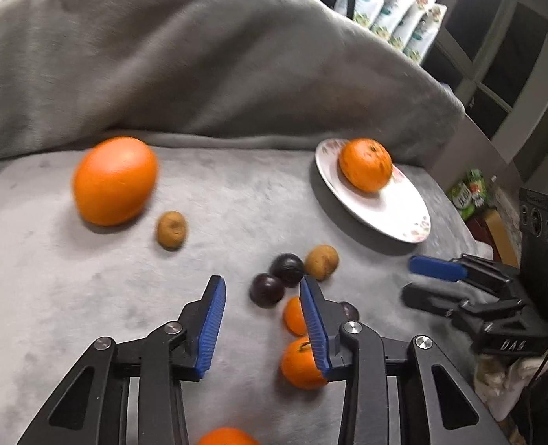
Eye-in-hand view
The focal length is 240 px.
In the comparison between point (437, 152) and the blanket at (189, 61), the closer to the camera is the blanket at (189, 61).
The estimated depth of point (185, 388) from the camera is 114mm.
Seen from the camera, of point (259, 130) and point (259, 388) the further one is point (259, 130).
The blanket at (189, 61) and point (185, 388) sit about 259mm from each other.
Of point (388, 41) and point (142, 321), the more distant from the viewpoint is point (388, 41).
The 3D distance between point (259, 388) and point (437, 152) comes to 575mm.
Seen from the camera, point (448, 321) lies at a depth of 213mm.
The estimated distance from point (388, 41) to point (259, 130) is 427mm.
